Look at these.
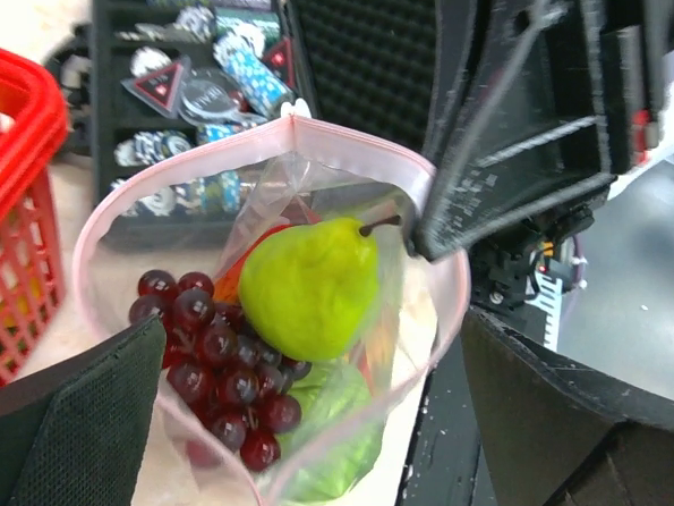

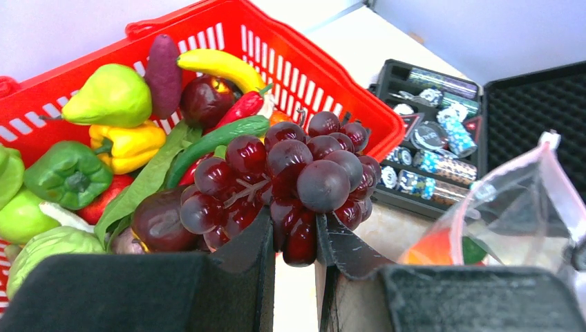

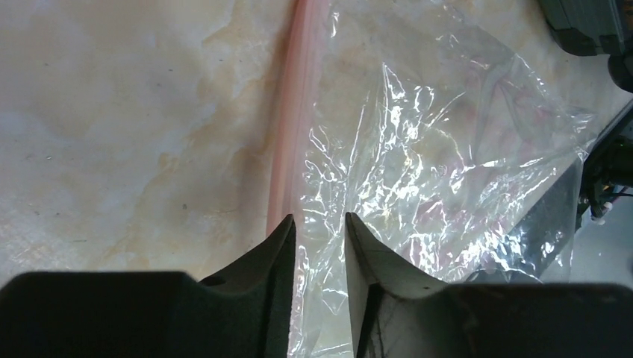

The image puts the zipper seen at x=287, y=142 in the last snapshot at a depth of 182 millimetres.
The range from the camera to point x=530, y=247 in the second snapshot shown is 271 millimetres.
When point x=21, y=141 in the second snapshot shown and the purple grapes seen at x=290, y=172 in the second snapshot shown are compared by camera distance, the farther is point x=21, y=141 in the second snapshot shown.
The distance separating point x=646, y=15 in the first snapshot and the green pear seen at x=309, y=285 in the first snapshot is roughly 154 millimetres.
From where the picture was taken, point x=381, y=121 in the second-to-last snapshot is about 334 millimetres away.
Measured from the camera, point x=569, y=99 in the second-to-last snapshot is 532 millimetres away.
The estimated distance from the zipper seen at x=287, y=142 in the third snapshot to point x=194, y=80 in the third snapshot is 57 millimetres.
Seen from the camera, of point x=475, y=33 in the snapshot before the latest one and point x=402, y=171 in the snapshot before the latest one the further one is point x=475, y=33 in the snapshot before the latest one.
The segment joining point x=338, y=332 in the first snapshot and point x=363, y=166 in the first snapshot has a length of 72 millimetres.
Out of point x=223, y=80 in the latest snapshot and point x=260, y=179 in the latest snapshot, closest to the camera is point x=223, y=80 in the latest snapshot.
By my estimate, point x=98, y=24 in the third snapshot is 126 millimetres from the camera.
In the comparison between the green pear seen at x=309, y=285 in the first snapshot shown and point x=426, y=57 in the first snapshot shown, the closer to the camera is the green pear seen at x=309, y=285 in the first snapshot shown.
